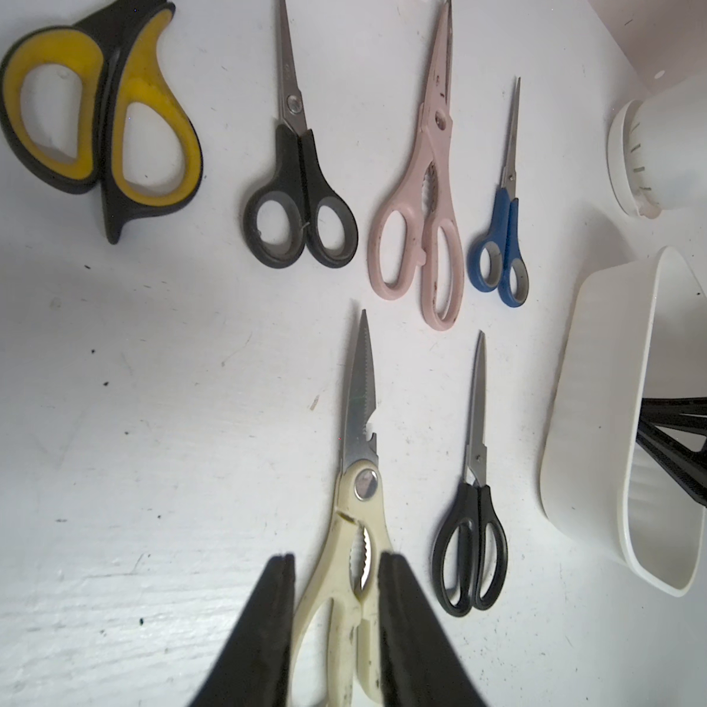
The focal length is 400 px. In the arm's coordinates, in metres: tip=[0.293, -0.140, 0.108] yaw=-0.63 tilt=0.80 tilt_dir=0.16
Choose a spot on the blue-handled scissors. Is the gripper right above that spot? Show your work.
Blue-handled scissors: pixel (501, 239)
Spot straight below the gripper: (211, 482)
Offset right in the image ≈ 0.203 m
Offset up in the image ≈ 0.134 m
Image right, in the arm's axes = (cos(yaw), sin(yaw)) = (cos(-0.63), sin(-0.63)) = (0.808, -0.589)
Image up, in the arm's axes = (-sin(yaw), cos(yaw)) = (0.589, 0.808)
Move = offset right × image right + offset up × image up = 0.203 × (0.808, -0.589) + 0.134 × (0.589, 0.808) = (0.243, -0.011) m
Target = tip + move = (0.293, -0.140) + (0.243, -0.011) = (0.536, -0.151) m
Length of the move = √(0.243² + (-0.011)²) = 0.243 m
Lined up (within 0.02 m)? 0.243 ≥ 0.02, so no
